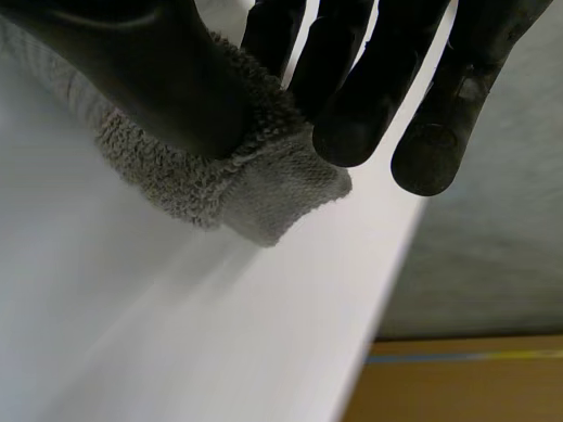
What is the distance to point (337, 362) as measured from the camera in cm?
30.4

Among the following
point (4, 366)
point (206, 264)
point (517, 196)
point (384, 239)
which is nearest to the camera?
point (4, 366)

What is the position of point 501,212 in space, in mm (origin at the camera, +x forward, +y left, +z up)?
(723, -378, -2)

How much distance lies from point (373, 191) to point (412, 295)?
0.69 meters

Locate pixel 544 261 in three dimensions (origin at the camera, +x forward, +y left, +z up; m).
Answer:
(0.756, -0.470, -0.092)

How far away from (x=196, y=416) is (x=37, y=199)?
5.12 inches

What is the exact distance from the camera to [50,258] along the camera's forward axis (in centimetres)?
16.8

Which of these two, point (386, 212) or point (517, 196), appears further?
point (517, 196)

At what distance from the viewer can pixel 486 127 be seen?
0.64 metres

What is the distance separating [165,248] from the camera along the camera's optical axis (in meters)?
0.20

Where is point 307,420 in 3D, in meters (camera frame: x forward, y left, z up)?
(0.280, -0.017, -0.135)

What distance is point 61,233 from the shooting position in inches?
6.79

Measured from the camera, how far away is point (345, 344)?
12.23 inches

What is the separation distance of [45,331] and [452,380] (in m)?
0.86

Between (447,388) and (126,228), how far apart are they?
2.733 ft

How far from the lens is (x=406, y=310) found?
1013 millimetres

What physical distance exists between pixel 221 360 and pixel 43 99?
15.1 cm

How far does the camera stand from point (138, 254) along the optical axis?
0.637ft

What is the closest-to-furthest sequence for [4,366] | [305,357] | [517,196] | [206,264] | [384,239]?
[4,366], [206,264], [305,357], [384,239], [517,196]

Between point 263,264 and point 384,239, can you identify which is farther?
point 384,239

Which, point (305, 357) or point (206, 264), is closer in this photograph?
point (206, 264)

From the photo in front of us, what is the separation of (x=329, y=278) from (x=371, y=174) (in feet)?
0.32

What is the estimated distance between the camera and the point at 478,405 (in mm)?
789
